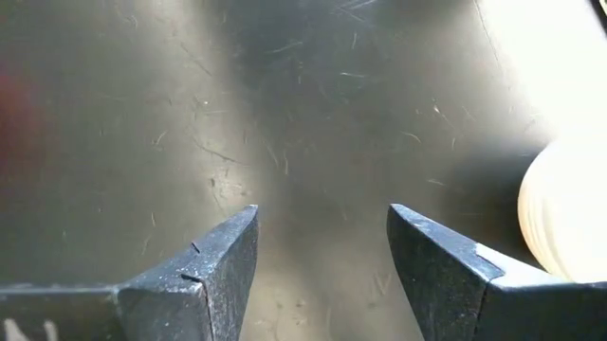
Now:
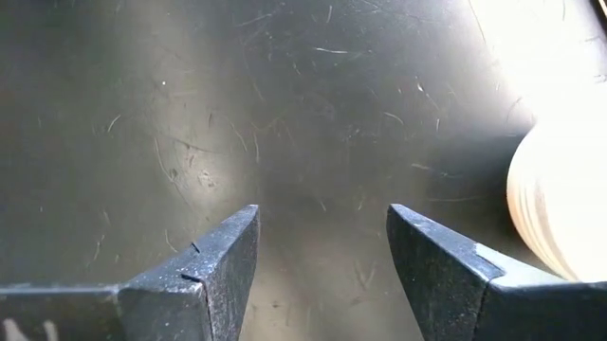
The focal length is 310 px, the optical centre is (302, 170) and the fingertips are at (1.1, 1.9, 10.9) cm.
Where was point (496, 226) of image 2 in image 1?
[507, 240]
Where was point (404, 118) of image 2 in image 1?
[422, 137]
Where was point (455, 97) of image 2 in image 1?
[471, 118]
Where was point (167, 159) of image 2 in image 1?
[206, 170]
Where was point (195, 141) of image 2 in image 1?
[231, 154]
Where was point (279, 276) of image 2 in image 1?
[299, 277]
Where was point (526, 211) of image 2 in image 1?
[534, 225]
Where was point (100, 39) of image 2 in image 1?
[151, 64]
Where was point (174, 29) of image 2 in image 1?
[216, 55]
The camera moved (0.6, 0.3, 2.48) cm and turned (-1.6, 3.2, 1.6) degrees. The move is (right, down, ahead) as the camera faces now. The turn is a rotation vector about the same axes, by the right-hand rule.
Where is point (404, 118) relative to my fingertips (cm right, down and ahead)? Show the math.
Same point in image 1: (422, 137)
Lens distortion: small
Corrected for the turn = (422, 137) rotated by (1.6, -3.2, -1.6) degrees = (402, 126)
Shift in y = 126 - 118 = 8 px, too small to triangulate
Estimated depth ~ 24.8 cm
Right of the camera = (x - centre x) * depth / focal length = (404 - 302) * 24.8 / 310 = 8.2 cm
Down from the camera = (y - centre y) * depth / focal length = (118 - 170) * 24.8 / 310 = -4.2 cm
From the fingertips = (right, down, depth) - fingertips = (8.2, -4.2, 24.8) - (1.1, 1.9, 10.9) = (7.1, -6.1, 13.9) cm
Between the fingers? no
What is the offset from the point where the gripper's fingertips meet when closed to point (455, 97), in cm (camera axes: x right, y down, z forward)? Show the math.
Same point in image 1: (471, 118)
Lens distortion: small
Corrected for the turn = (471, 118) rotated by (1.6, -3.2, -1.6) degrees = (448, 106)
Shift in y = 106 - 97 = 9 px, too small to triangulate
Estimated depth ~ 25.4 cm
Right of the camera ~ 12.7 cm
Down from the camera ~ -6.1 cm
From the fingertips = (right, down, depth) - fingertips = (12.7, -6.1, 25.4) - (1.1, 1.9, 10.9) = (11.6, -8.0, 14.5) cm
Between the fingers? no
